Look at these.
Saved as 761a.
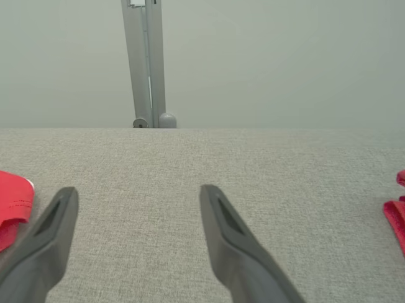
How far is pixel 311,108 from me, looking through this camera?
Roughly 66 cm from the viewpoint.
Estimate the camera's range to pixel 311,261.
Roughly 21 cm.
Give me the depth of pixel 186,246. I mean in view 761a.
About 21 cm.
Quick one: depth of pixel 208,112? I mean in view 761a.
Close to 67 cm.
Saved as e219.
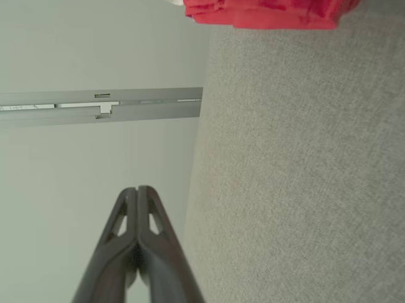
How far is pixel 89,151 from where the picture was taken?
That's 55 cm.
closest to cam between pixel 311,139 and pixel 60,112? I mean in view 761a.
Pixel 311,139 is closer to the camera.
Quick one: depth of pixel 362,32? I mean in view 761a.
Close to 59 cm.
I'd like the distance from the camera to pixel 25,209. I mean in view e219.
Estimated at 56 cm.
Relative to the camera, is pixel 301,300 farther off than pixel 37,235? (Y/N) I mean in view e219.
N
